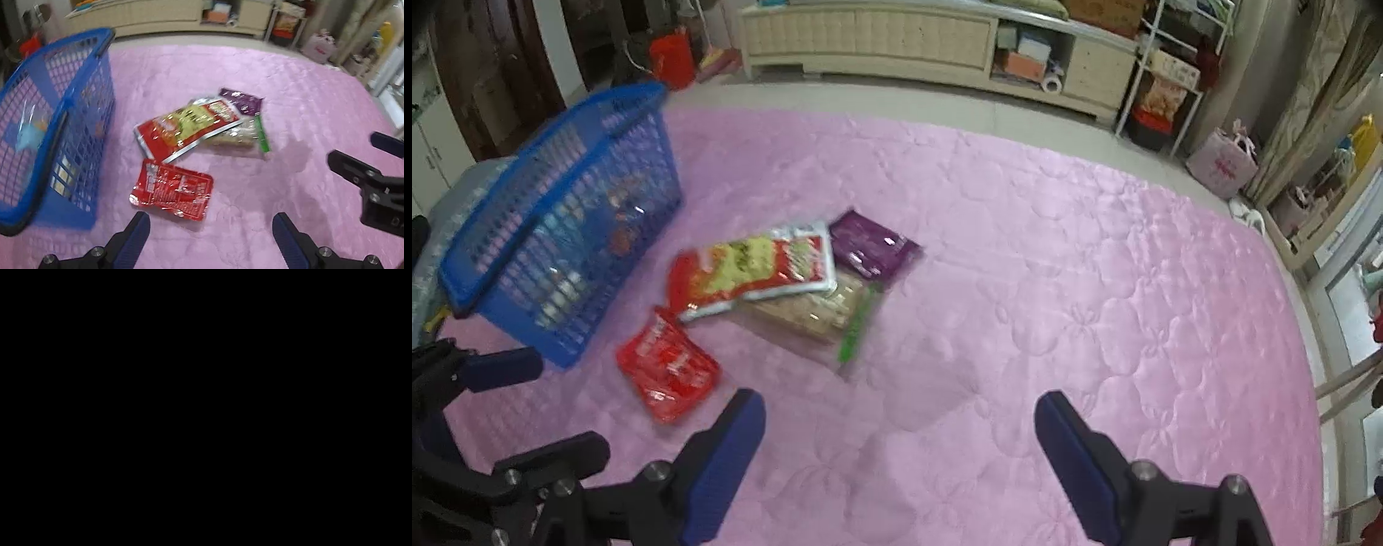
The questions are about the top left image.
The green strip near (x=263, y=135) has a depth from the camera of 0.227 meters.
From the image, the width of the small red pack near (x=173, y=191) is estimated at 0.049 meters.
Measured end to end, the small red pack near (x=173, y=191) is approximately 0.080 meters.
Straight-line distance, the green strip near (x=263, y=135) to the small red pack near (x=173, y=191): 0.128 meters.
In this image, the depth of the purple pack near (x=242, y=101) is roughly 0.274 meters.
